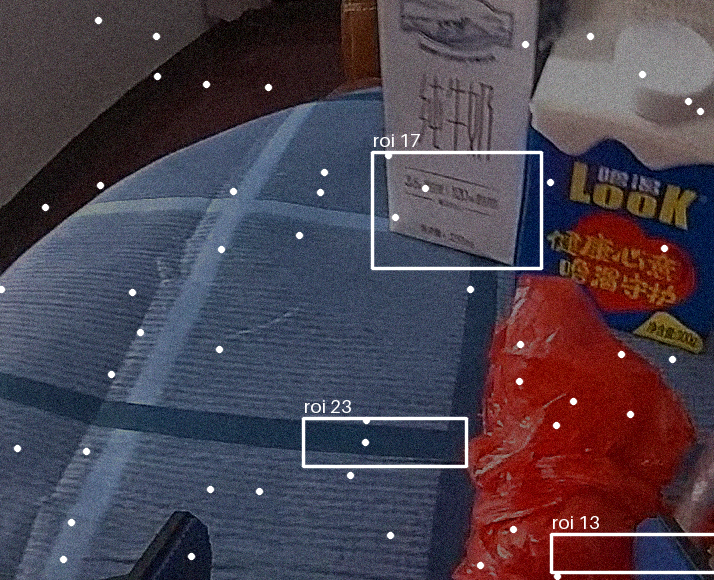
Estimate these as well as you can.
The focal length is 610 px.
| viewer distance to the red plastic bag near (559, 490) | 10.5 cm. |
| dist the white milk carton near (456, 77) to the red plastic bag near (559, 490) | 13.2 cm. |
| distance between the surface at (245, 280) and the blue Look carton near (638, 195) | 13.8 cm. |
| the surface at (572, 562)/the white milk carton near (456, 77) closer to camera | The surface at (572, 562). |
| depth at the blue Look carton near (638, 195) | 16.2 cm. |
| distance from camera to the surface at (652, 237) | 16.8 cm. |
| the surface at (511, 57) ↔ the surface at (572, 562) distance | 14.0 cm. |
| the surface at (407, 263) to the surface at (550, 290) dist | 10.6 cm. |
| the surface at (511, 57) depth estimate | 16.9 cm. |
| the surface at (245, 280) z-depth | 22.3 cm. |
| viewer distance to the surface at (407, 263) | 22.6 cm. |
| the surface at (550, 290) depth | 12.2 cm. |
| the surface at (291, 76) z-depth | 187.4 cm. |
